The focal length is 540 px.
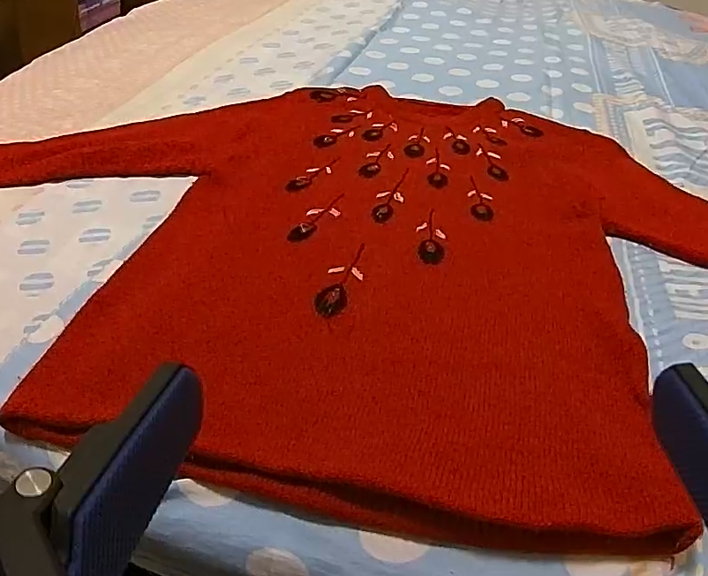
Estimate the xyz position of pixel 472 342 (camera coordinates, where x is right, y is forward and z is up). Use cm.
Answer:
(6.8, 30.7, -3.2)

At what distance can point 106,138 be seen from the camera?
0.541 m

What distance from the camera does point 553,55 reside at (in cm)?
76.5

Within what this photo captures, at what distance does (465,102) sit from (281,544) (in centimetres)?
54.6

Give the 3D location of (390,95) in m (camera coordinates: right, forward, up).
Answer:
(0.041, 0.611, 0.226)

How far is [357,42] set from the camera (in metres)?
0.771

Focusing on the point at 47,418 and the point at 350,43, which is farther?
the point at 350,43

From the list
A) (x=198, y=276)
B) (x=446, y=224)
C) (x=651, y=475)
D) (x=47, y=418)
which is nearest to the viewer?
(x=651, y=475)

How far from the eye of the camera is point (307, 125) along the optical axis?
0.560 meters

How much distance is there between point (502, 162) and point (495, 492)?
0.361 metres

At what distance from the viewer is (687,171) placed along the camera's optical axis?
1.640 ft

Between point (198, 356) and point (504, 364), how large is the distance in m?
0.172

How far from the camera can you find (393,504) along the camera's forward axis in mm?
221

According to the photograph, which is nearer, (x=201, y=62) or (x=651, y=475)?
(x=651, y=475)

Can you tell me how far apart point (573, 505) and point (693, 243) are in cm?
29.3

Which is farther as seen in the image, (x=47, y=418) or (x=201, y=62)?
(x=201, y=62)

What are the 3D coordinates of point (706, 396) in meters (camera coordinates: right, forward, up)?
(0.067, 0.087, -0.023)

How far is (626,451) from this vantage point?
227mm

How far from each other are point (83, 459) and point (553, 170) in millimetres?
488

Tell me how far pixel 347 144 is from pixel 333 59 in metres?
0.254

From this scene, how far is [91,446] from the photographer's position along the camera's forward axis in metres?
0.086

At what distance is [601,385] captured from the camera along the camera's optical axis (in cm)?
26.6

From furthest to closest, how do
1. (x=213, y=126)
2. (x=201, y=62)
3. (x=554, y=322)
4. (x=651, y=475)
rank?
(x=201, y=62) > (x=213, y=126) > (x=554, y=322) > (x=651, y=475)
